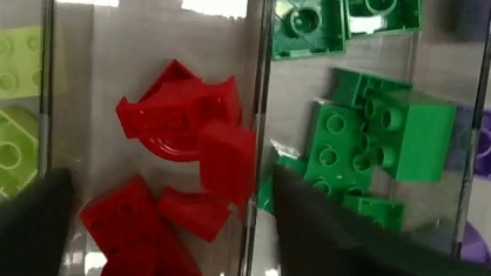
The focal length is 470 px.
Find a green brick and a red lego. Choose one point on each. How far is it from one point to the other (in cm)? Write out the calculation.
Green brick: pixel (309, 19), depth ≈ 20.0 cm
Red lego: pixel (200, 213), depth ≈ 22.1 cm
Gap across the image ≈ 9.9 cm
Depth gap = 22.1 − 20.0 = 2.1 cm
Total distance = √(gap across the image² + depth gap²) = √(9.9² + 2.1²) = 10.1 cm
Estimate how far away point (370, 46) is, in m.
0.222
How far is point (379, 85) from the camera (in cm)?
20.9
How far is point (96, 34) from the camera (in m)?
0.226
